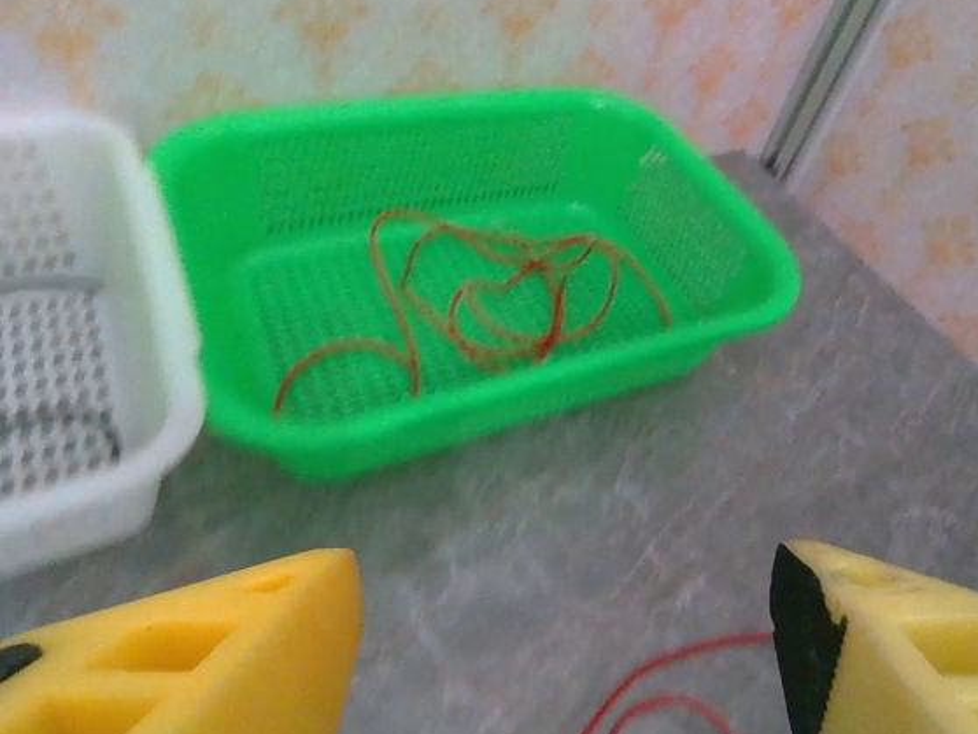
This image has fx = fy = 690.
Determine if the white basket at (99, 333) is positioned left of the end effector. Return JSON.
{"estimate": true}
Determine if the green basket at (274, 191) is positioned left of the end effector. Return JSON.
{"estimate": true}
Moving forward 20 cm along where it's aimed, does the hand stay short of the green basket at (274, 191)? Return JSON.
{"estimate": true}
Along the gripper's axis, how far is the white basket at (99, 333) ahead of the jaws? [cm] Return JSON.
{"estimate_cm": 30.2}
